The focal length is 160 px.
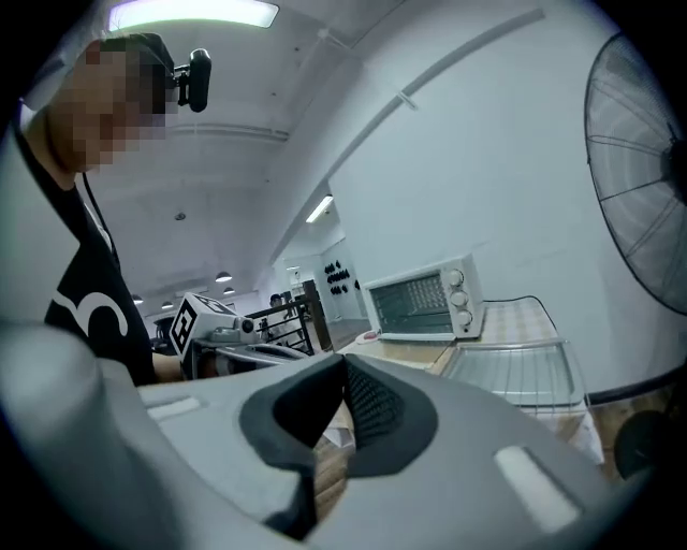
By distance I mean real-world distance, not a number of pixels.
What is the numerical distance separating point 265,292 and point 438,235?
17.920 ft

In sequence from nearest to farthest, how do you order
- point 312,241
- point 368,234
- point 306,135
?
1. point 368,234
2. point 306,135
3. point 312,241

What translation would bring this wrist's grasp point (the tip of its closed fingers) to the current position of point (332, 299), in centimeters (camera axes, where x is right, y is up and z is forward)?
(-43.1, -76.5, 543.5)

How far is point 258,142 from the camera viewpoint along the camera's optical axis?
205.3 centimetres

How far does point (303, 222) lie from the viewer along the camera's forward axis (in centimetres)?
243.7

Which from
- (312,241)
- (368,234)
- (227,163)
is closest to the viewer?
(368,234)

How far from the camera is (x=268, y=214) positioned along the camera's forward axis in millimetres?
3128

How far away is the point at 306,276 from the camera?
17.316ft

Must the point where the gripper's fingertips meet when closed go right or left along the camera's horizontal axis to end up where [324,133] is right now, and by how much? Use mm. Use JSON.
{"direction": "left", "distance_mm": 210}

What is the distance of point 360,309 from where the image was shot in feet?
14.874

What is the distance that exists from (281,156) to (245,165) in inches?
32.48

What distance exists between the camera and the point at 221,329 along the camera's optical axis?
6.35 inches

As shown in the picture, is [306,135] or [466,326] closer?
[466,326]

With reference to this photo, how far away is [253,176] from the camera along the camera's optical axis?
2.799m

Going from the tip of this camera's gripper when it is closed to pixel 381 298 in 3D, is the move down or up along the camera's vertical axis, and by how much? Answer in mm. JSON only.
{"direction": "down", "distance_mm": 54}

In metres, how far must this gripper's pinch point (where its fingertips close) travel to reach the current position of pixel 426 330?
0.593

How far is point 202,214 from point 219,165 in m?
1.551

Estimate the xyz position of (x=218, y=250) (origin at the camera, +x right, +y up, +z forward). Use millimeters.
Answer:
(-4309, 845, 4666)

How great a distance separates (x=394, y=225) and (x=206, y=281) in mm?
6623

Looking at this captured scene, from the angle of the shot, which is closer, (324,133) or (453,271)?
(453,271)

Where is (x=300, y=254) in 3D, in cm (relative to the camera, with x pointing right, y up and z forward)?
(-148.0, 71.1, 519.9)

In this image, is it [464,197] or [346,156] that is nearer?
[464,197]

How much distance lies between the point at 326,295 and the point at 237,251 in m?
3.421

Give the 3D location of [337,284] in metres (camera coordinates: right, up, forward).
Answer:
(-0.231, -0.272, 5.110)

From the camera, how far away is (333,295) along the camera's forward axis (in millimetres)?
5470

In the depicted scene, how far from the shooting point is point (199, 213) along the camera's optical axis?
2924mm

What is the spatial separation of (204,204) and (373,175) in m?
3.862
